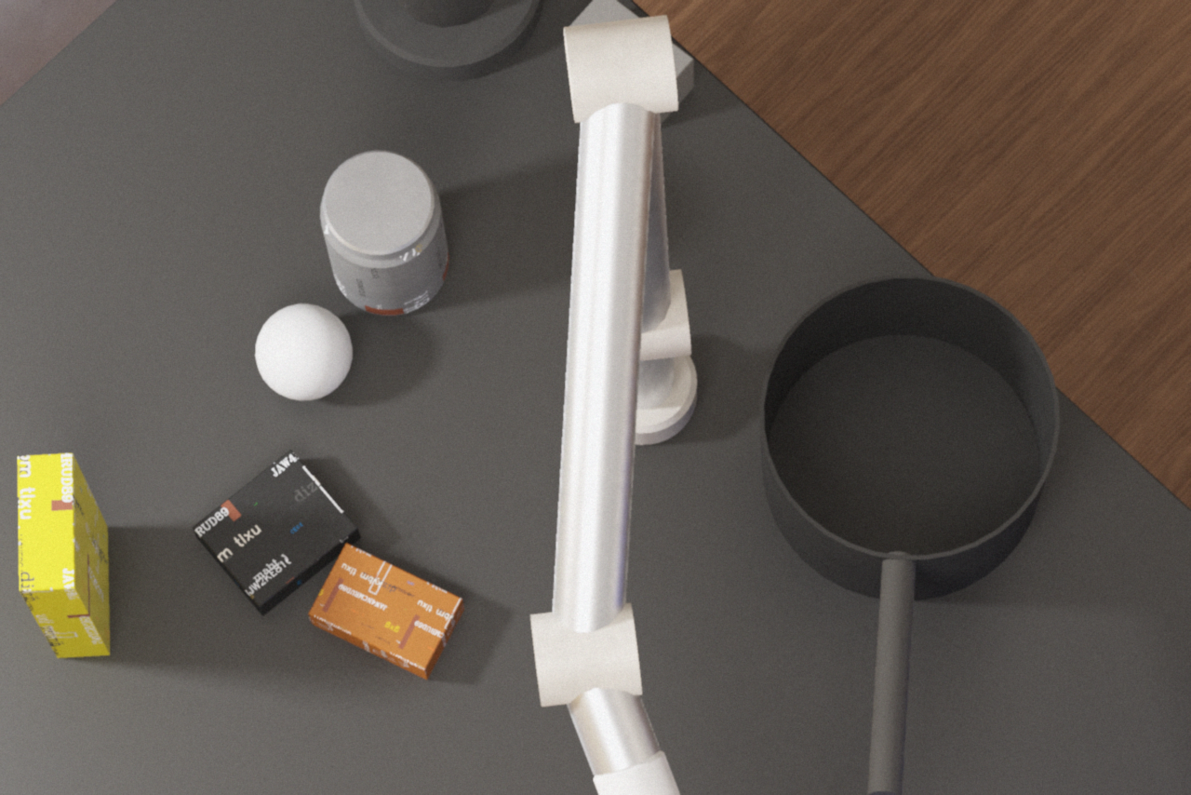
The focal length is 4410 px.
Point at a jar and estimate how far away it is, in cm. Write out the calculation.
Position in the image: (384, 233)
Edge pixels: (325, 243), (443, 222)
Span in the image = √((443 − 325)² + (243 − 222)²) = 120 px
Physical span ≈ 8.1 cm
Distance = focal length × physical span / span in the image = 4410 × 8.1 / 120 = 297.7 cm
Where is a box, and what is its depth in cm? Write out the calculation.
Position in the image: (276, 532)
Edge pixels: (226, 573), (327, 492)
Span in the image = √((327 − 226)² + (573 − 492)²) = 129 px
Physical span ≈ 8.8 cm
Distance = focal length × physical span / span in the image = 4410 × 8.8 / 129 = 300.8 cm
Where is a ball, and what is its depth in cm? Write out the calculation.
Position in the image: (303, 352)
Edge pixels: (256, 352), (352, 352)
Span in the image = 352 − 256 = 96 px
Physical span ≈ 6.6 cm
Distance = focal length × physical span / span in the image = 4410 × 6.6 / 96 = 303.2 cm
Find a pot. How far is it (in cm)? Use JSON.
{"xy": [905, 456], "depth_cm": 304.5}
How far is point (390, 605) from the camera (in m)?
2.997
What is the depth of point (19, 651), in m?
3.023
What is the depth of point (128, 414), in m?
3.073
